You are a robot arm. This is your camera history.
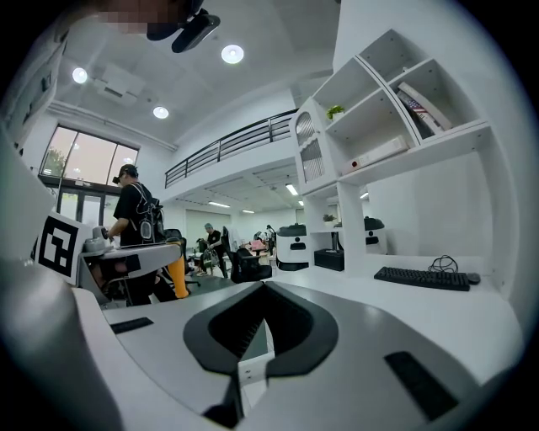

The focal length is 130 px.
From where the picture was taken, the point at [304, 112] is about 0.73 metres away.
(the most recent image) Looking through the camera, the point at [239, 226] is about 5.74 metres away.
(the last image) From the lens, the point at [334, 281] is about 0.55 metres away.
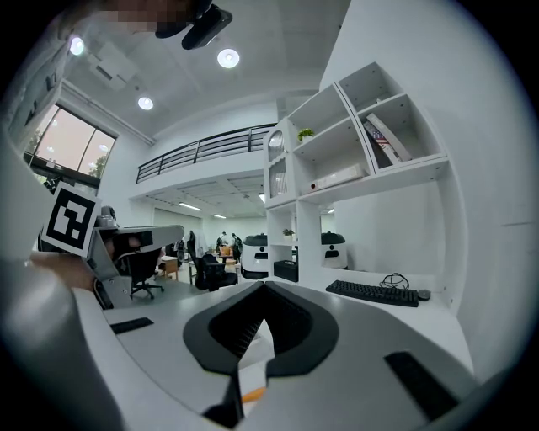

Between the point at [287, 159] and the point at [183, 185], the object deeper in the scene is the point at [183, 185].
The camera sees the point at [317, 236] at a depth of 0.79 metres.
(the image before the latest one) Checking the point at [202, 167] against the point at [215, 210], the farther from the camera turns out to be the point at [215, 210].
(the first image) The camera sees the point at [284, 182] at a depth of 3.97 metres.
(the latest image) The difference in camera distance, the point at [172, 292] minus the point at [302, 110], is 1.21 metres.
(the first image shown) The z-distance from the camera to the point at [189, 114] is 3.34 metres.
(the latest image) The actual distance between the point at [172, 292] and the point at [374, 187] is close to 3.09 metres.
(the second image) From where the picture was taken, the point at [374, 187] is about 0.49 metres away.
